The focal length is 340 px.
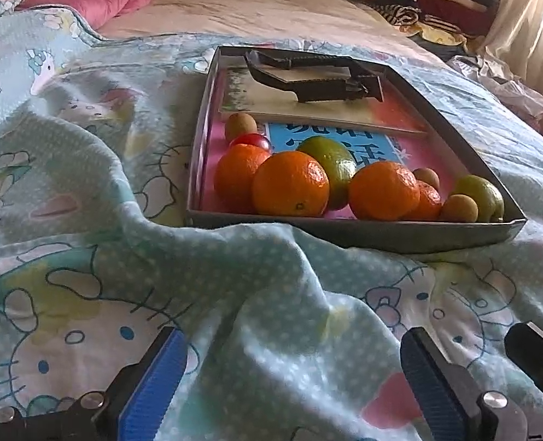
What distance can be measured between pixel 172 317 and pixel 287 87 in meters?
0.238

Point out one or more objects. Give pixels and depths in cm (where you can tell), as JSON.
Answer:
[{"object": "shallow grey tray", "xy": [355, 234], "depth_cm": 17.0}, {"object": "small red fruit", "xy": [252, 141]}]

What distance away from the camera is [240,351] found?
0.126 meters

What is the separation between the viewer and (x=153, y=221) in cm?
18.5

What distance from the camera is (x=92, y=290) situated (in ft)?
0.459

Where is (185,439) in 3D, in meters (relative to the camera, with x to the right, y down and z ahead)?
(-0.037, 0.087, 0.111)

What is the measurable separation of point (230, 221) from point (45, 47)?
1.424ft

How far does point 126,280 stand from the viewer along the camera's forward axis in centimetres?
14.3

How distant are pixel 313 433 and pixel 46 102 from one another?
1.291 ft

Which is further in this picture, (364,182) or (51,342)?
(364,182)

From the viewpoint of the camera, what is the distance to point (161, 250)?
0.134 m

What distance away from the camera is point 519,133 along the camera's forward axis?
397 mm

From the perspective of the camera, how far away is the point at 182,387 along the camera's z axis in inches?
4.76

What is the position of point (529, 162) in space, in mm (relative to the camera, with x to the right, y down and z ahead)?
(317, -79, 323)

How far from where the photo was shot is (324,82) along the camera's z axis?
29.8 centimetres

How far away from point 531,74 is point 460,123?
1.621 meters

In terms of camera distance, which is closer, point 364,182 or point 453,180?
point 364,182

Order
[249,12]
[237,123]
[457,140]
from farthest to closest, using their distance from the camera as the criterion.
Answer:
1. [249,12]
2. [457,140]
3. [237,123]
